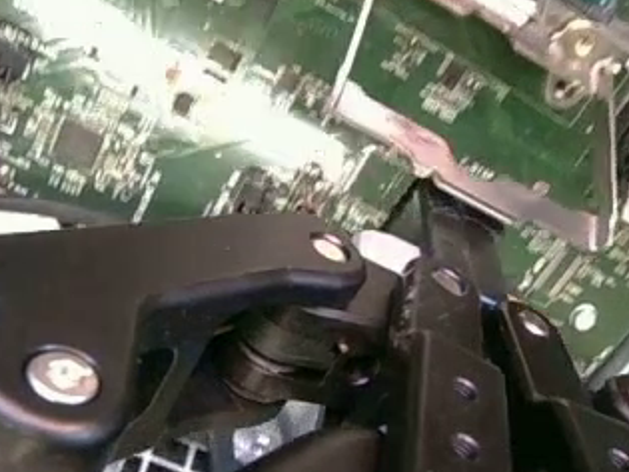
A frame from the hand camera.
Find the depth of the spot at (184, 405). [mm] 102 millimeters
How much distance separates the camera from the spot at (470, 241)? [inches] 5.8 inches
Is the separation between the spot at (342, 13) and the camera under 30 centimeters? yes
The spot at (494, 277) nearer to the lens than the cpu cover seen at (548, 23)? yes
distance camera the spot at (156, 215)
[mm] 218 millimeters
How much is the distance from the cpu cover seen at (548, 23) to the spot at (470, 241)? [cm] 6.8 centimeters
